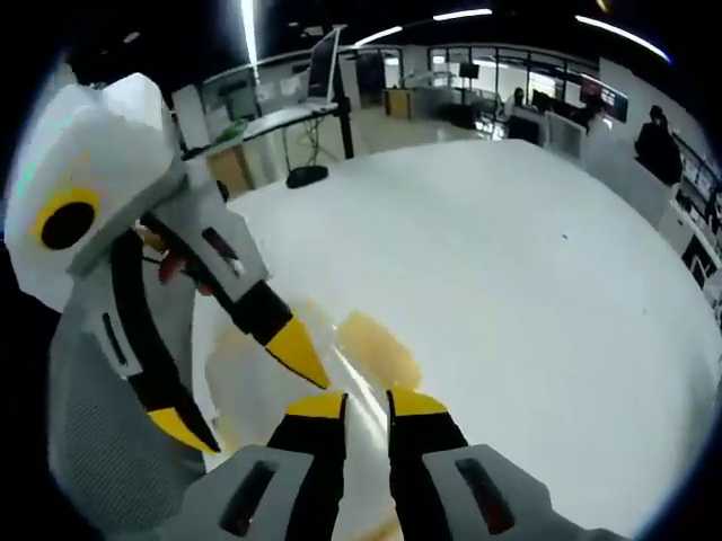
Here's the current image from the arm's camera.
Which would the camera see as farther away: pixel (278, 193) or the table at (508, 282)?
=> pixel (278, 193)
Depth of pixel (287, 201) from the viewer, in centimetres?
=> 45.9 cm
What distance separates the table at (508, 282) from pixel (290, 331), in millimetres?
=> 265 mm
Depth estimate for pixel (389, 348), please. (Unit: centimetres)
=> 22.5 cm
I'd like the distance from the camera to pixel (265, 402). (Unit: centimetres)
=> 19.6 cm
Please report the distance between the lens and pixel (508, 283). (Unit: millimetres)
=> 262 mm
